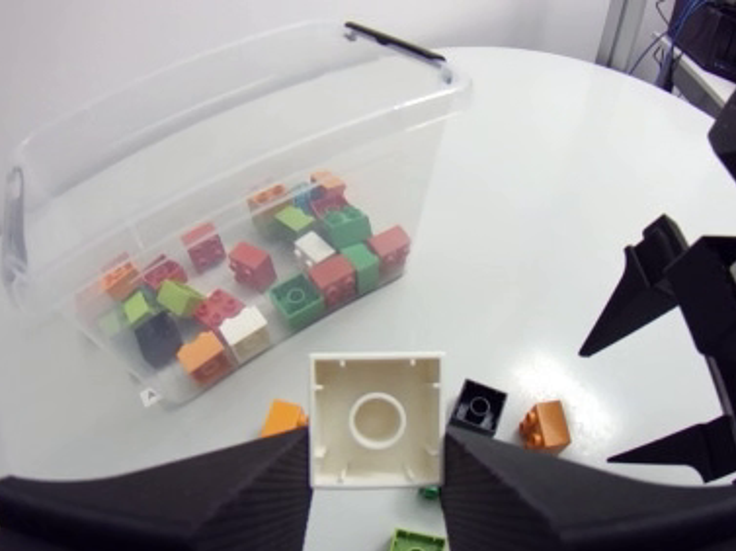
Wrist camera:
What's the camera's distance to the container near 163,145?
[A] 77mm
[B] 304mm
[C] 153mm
B
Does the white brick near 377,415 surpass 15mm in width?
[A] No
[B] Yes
B
